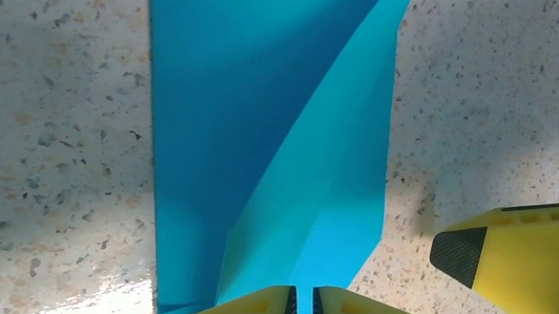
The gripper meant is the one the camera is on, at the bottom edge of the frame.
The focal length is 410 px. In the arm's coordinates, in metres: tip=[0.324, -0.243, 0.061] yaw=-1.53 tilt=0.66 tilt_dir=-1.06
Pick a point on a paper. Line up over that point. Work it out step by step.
Paper: at (227, 92)
Spot straight below the gripper: (218, 236)
Gap right in the picture ≈ 0.005 m
Gap up in the picture ≈ 0.046 m
Picture right, in the arm's axes = (cos(yaw), sin(yaw)) = (cos(-1.53), sin(-1.53)) = (0.041, -0.999)
Picture up, in the arm's axes = (-sin(yaw), cos(yaw)) = (0.999, 0.041)
Move = gap right × picture right + gap up × picture up = 0.005 × (0.041, -0.999) + 0.046 × (0.999, 0.041) = (0.046, -0.003) m
Target = tip + move = (0.324, -0.243) + (0.046, -0.003) = (0.370, -0.246) m
Length of the move = √(0.046² + (-0.003)²) = 0.046 m
Lined up before moving (within 0.02 m)? 0.046 ≥ 0.02, so no
